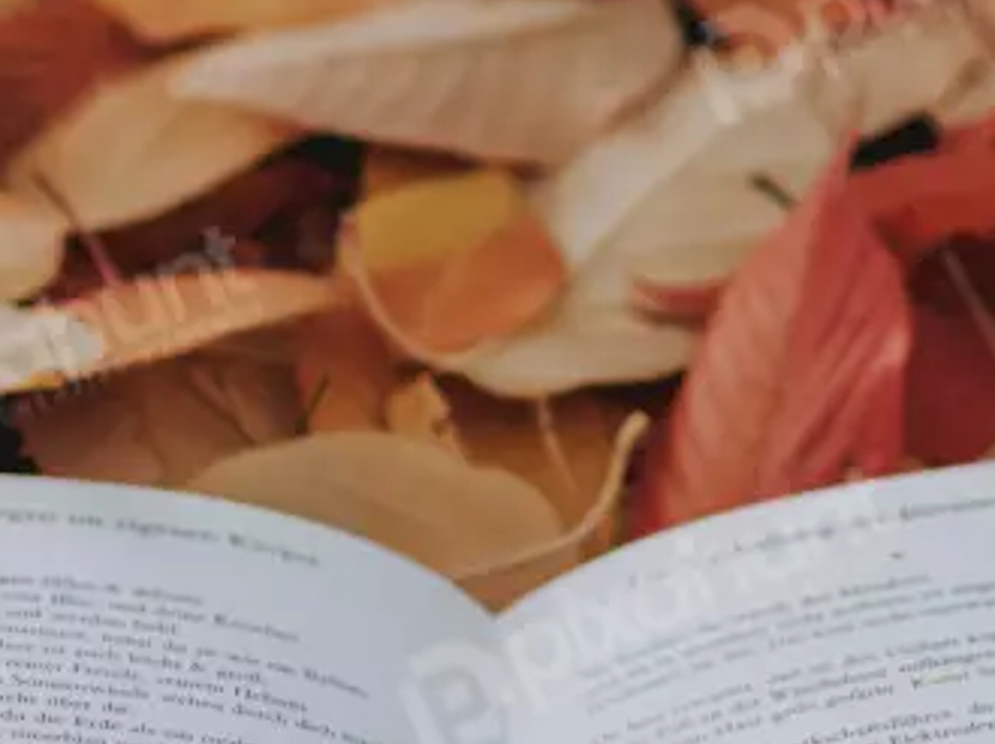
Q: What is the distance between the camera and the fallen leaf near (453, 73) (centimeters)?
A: It's 73.9 centimeters away.
